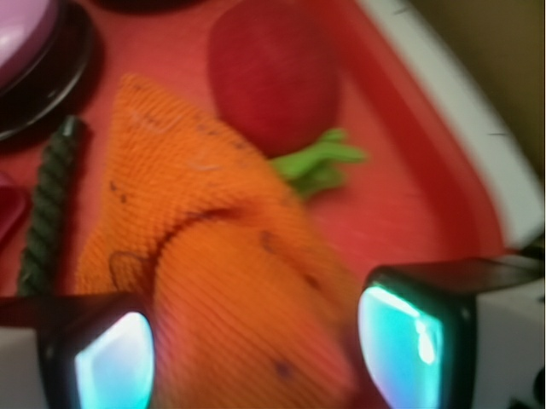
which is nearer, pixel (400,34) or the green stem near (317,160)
The green stem near (317,160)
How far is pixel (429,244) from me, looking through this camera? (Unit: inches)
4.2 in
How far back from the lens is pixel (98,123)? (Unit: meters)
0.117 m
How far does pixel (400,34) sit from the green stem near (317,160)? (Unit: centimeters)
10.6 cm
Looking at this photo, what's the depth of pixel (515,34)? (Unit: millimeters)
108 mm
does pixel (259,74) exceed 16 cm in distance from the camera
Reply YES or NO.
NO
